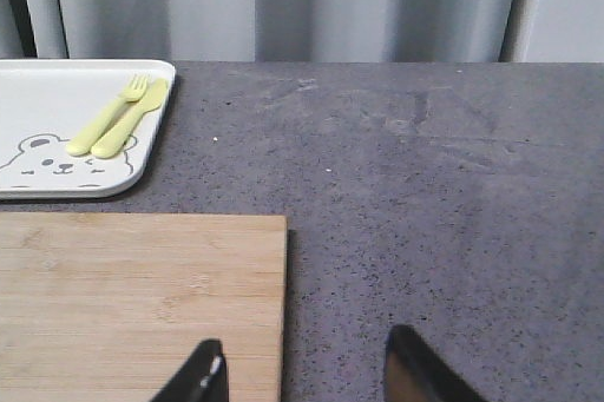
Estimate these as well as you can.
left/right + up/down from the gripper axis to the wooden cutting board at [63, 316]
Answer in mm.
143 millimeters left, 104 millimeters down.
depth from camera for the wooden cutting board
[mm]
343 millimeters.
